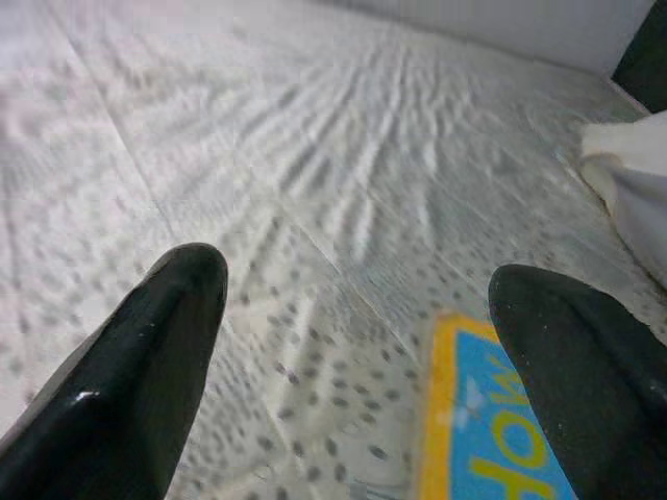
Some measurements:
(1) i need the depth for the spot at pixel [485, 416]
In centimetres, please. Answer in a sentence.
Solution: Measured from the camera, the spot at pixel [485, 416] is 24.8 centimetres away.
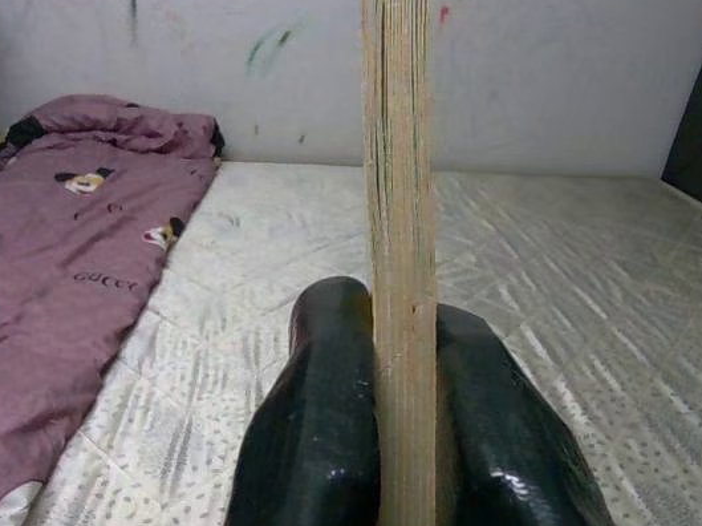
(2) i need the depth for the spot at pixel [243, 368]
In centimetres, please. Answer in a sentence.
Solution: Measured from the camera, the spot at pixel [243, 368] is 70.3 centimetres away.
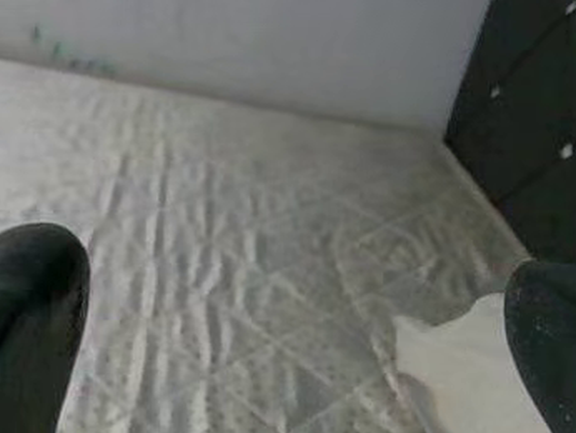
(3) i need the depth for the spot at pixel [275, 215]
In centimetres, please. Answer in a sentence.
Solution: Measured from the camera, the spot at pixel [275, 215] is 100.1 centimetres away.
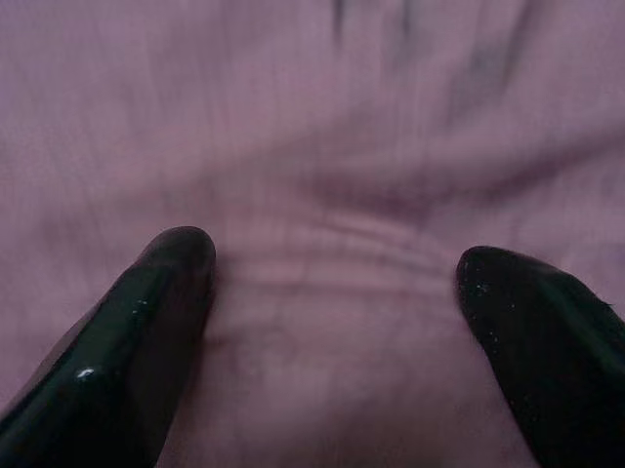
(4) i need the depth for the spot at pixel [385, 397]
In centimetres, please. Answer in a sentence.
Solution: Measured from the camera, the spot at pixel [385, 397] is 8.8 centimetres away.
